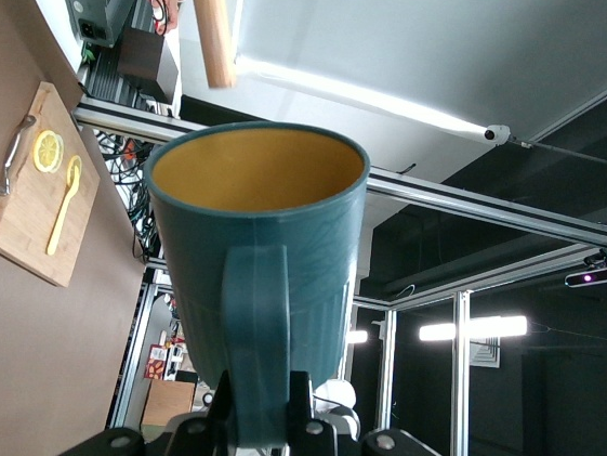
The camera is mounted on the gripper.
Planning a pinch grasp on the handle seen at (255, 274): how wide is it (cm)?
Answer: approximately 1.7 centimeters
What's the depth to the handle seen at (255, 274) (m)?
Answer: approximately 0.116 meters
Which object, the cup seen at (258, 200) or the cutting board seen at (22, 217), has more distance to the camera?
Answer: the cutting board
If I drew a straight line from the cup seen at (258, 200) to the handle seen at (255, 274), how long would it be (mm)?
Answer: approximately 82 millimeters
